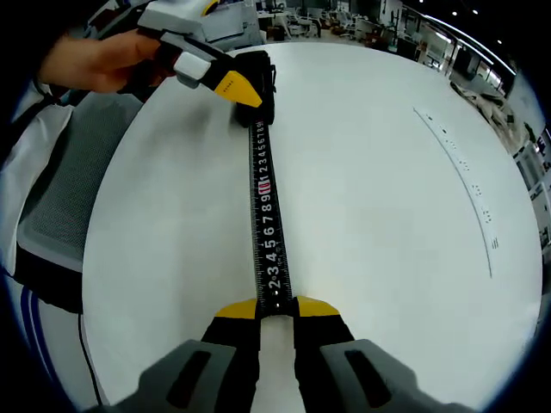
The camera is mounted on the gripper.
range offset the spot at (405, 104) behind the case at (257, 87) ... 6.7 cm.
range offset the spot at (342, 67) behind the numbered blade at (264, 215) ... 15.0 cm.
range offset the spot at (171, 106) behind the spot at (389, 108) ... 5.4 cm.
